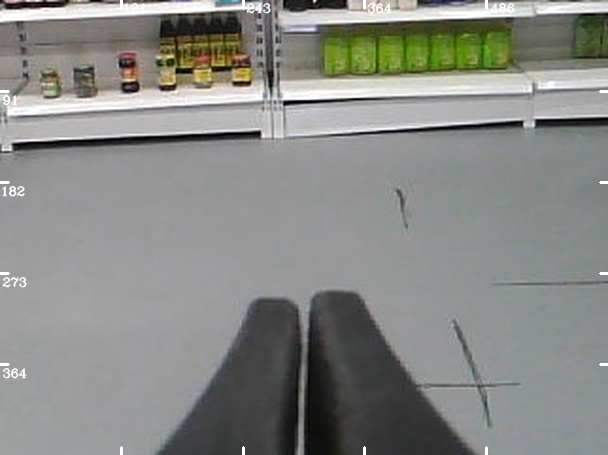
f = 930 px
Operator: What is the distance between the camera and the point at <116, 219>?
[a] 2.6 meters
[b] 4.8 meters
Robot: a
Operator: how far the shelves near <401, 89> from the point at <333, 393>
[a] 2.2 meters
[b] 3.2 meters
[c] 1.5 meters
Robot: b
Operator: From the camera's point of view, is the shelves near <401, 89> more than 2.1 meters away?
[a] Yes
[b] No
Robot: a
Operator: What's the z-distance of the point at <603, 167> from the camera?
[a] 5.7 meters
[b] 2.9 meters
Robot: b
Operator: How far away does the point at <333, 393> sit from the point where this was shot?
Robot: 0.1 meters.
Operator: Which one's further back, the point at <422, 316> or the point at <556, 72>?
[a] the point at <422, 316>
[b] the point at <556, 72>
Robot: b
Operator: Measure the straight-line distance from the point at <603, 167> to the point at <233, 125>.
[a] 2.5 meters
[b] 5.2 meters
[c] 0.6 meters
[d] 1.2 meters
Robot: d
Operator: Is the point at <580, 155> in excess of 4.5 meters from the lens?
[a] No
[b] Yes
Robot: a
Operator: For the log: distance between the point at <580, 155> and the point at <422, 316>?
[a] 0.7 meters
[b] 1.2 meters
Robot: b
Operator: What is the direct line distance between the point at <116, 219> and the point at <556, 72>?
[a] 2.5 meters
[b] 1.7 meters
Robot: b
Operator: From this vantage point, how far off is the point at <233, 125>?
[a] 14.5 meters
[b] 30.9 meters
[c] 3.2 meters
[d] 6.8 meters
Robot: c
